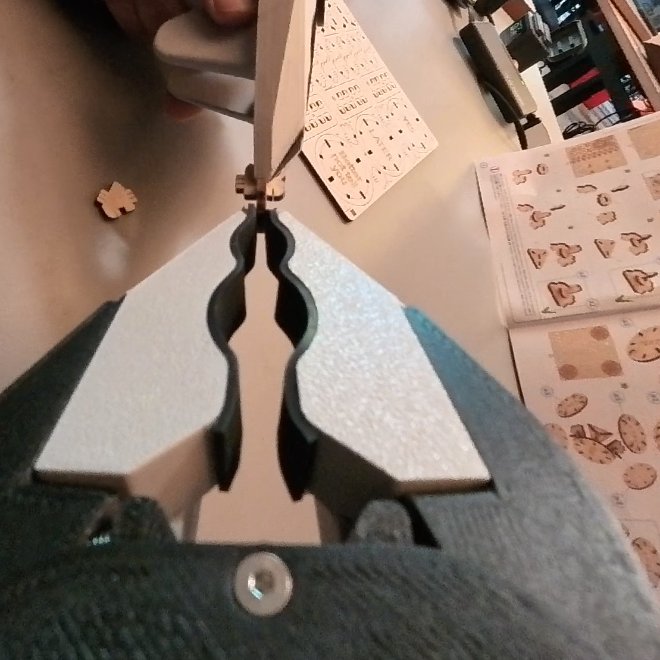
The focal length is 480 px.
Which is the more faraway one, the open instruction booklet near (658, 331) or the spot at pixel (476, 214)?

The spot at pixel (476, 214)

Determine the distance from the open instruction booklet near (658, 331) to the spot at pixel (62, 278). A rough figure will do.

375mm

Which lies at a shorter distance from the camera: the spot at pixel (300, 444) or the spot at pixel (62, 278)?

The spot at pixel (300, 444)

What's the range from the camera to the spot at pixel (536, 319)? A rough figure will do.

396mm

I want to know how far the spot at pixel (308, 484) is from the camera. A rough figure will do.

81mm

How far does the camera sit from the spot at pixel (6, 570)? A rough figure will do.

55mm

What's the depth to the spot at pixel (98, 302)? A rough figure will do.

169mm

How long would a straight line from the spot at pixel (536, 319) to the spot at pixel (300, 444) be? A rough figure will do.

359mm

